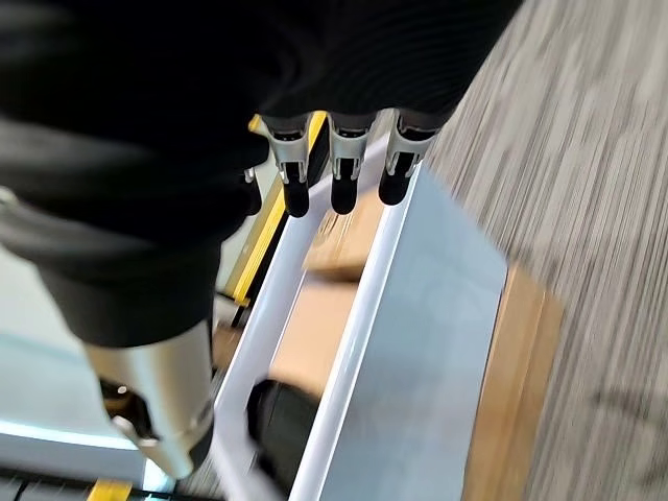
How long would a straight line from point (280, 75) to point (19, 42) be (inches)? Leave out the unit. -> 1.4
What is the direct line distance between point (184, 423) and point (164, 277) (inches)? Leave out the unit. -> 1.6
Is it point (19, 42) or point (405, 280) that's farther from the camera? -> point (405, 280)
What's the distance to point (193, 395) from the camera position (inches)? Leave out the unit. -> 3.0
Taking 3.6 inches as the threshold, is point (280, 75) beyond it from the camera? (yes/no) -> no
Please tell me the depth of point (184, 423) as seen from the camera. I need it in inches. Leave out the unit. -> 3.0
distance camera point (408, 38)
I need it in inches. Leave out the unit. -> 2.5
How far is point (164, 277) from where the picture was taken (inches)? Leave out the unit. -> 2.3
